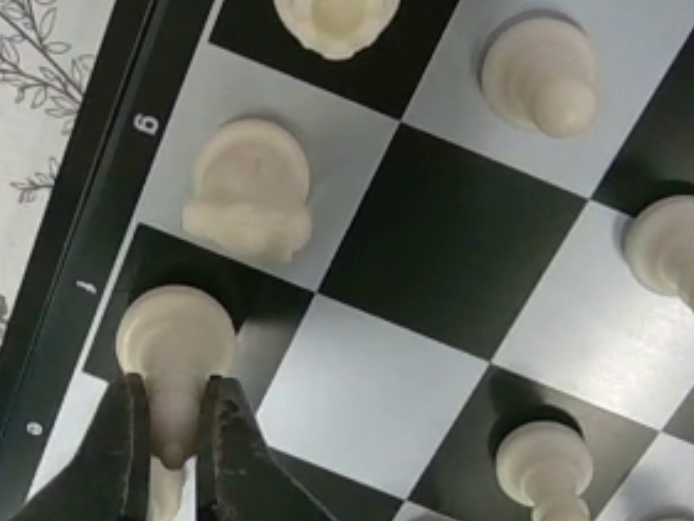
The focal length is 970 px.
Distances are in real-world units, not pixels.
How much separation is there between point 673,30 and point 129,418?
0.094m

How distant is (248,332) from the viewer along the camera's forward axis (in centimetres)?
16.5

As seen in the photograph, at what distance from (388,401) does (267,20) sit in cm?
6.8

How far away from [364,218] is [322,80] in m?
0.023

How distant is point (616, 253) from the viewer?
0.525 ft

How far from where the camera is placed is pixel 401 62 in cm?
14.7

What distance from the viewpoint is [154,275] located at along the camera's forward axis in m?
0.160

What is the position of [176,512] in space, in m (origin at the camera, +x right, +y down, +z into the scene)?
(-0.031, 0.047, 0.176)

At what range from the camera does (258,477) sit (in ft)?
0.331

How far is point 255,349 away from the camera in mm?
166

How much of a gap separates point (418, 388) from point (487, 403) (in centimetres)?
1.2

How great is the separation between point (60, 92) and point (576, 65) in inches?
3.35

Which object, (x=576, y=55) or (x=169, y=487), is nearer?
(x=576, y=55)

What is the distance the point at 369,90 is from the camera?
0.149 metres

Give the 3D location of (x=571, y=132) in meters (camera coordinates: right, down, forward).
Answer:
(0.028, -0.016, 0.128)

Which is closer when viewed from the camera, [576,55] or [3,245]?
[576,55]

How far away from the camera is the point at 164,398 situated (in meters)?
0.149

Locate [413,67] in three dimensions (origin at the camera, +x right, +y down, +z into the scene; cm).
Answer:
(0.9, -2.8, 14.7)

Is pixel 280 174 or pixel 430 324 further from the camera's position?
pixel 430 324

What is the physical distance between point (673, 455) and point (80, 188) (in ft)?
0.362

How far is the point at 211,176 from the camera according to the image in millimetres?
142
